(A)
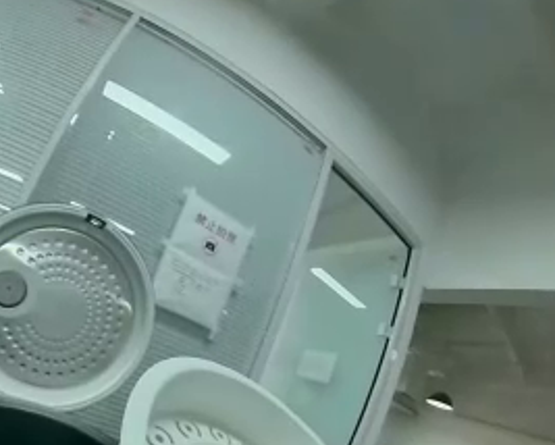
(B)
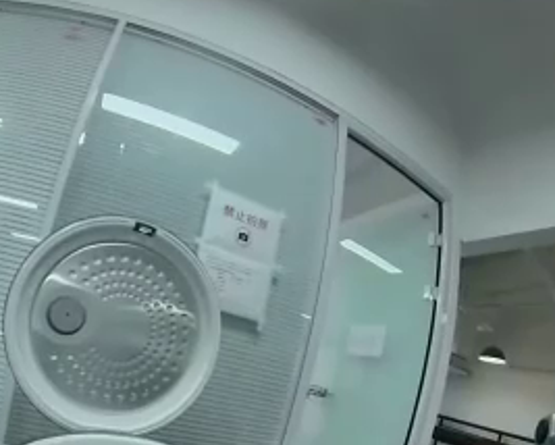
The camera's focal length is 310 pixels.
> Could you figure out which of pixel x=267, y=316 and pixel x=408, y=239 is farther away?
Pixel x=408, y=239
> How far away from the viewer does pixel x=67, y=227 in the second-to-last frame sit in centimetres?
33.7 centimeters
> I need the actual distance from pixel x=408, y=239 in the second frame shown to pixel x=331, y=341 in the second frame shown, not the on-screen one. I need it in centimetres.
78.6 centimeters
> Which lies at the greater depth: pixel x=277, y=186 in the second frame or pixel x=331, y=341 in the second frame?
Pixel x=331, y=341 in the second frame
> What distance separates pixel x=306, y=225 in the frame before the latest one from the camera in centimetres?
155.9 centimeters
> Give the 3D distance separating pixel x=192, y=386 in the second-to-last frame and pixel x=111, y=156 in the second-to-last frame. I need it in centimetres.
110.4 centimeters
